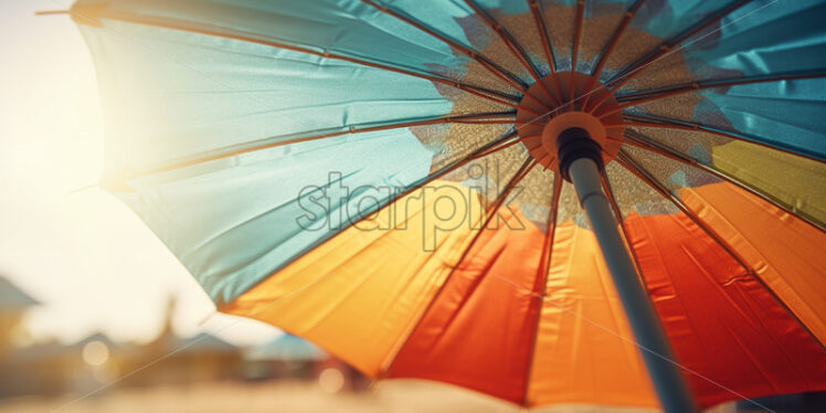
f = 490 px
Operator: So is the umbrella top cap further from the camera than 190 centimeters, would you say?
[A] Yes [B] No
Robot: [B]
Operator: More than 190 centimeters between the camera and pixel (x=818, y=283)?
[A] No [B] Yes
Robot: [A]
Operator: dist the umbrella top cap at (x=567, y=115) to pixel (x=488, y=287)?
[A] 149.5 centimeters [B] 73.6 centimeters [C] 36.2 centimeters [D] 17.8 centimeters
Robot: [C]
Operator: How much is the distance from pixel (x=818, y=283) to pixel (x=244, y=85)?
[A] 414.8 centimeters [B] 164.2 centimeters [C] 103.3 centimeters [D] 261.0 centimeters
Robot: [C]
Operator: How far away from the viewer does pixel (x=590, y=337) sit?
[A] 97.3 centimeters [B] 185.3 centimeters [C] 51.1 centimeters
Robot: [A]
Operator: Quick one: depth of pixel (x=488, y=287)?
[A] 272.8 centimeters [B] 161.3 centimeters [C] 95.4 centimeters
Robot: [C]
